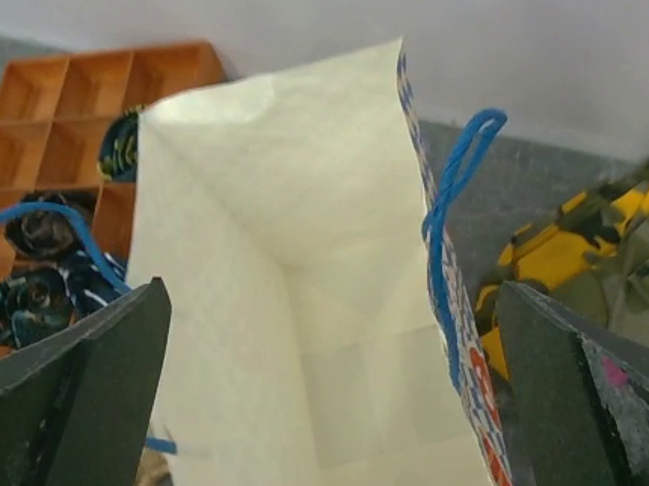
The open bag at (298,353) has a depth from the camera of 52.2 centimetres.
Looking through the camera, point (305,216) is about 45.5 centimetres away.
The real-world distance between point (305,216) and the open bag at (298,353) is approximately 13.5 centimetres.
